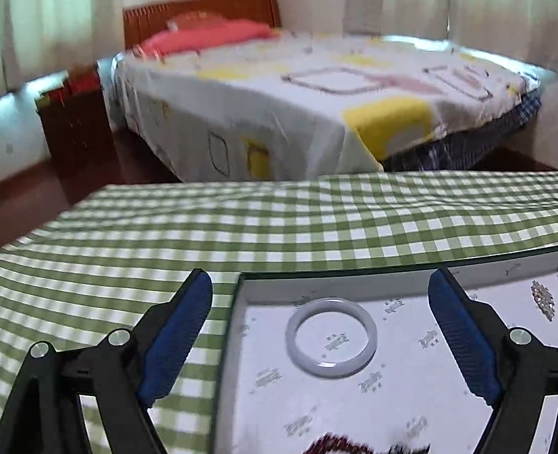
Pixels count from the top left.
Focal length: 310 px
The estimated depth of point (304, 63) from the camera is 844 mm.
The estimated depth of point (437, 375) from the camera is 190 mm.
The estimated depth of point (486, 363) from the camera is 63 mm.
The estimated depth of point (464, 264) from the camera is 232 mm.
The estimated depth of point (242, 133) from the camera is 640 mm.
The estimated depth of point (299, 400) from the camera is 193 mm.
